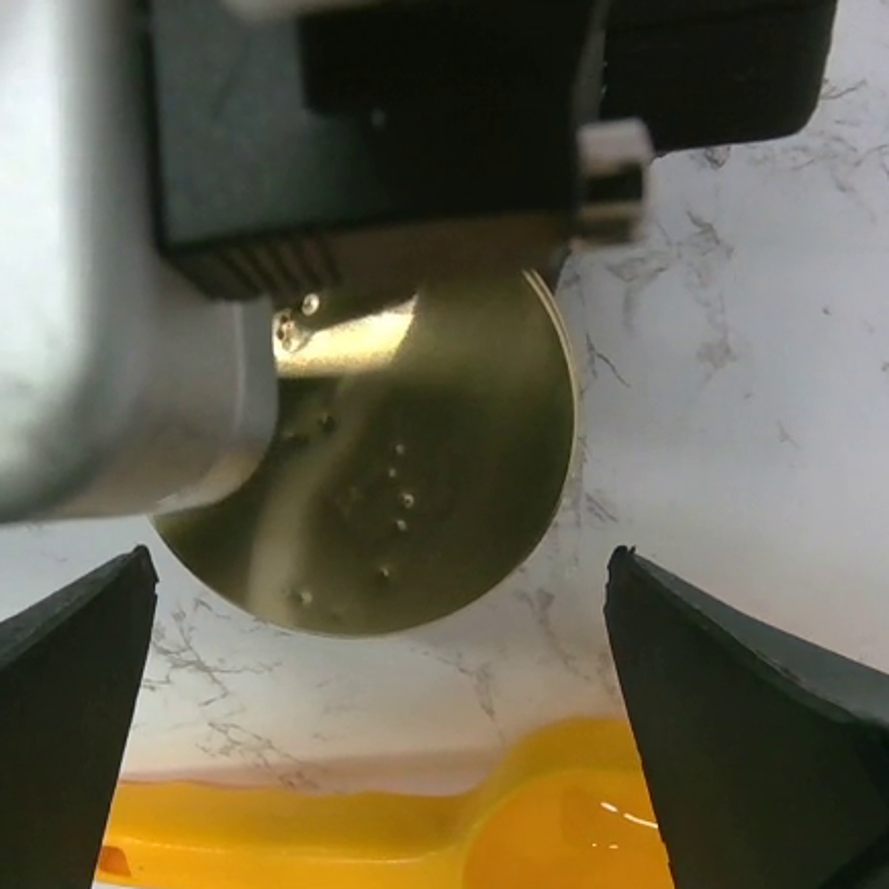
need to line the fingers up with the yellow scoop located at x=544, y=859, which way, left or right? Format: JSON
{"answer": "right"}

